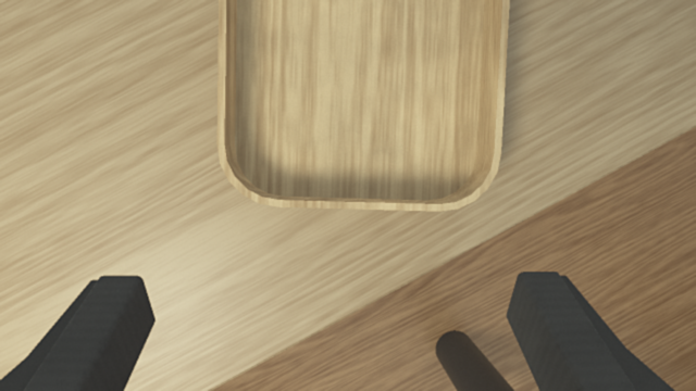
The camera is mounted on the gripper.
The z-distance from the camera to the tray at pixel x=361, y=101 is 317mm.
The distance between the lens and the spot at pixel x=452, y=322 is 1016mm.
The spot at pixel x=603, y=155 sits 334mm from the camera.
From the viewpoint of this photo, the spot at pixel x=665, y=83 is 333mm away.
